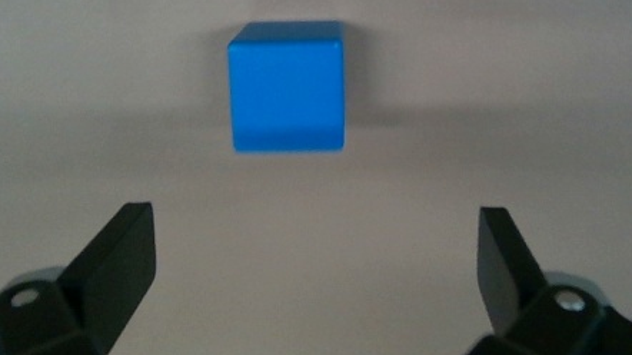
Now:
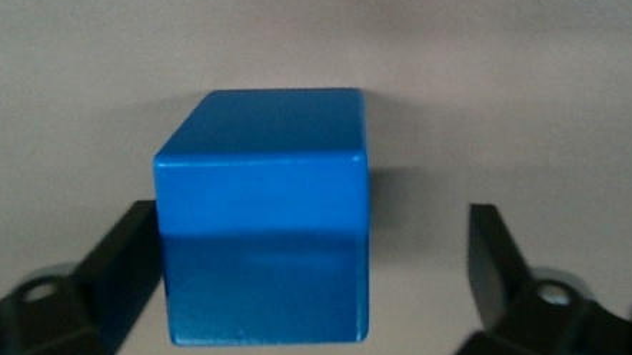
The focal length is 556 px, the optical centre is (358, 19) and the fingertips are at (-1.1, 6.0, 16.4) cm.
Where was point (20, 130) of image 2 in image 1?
[127, 48]
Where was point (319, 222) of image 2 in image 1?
[316, 80]
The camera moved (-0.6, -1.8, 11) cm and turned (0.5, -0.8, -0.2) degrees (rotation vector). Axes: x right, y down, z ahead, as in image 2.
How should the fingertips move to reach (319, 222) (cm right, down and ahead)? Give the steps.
Match in image 1: (316, 80)
Lens distortion: small
Corrected for the turn = (316, 80) rotated by (-0.5, 0.8, 0.2) degrees = (324, 85)
Disparity in y = 85 - 222 = -137 px
Pixels from centre = 85 - 19 = 66 px
Depth = (focal length × move down - pixels from centre × move ahead) / disparity = (556 × (-1.8) - 66 × 11) / (-137) = (-1000.8 - 726) / (-137) = -1726.8 / (-137) = 12.6 cm
Right of the camera = (x - centre x) × depth / focal length = (319 - 358) × 12.6 / 556 = -0.9 cm
Down from the camera = (y - centre y) × depth / focal length = (222 - 19) × 12.6 / 556 = 4.6 cm
From the fingertips = (right, down, depth) - fingertips = (-0.9, 4.6, 12.6) - (-1.1, 6.0, 16.4) = (0.2, -1.4, -3.8) cm
Would closing now pinch that exact spot? maybe
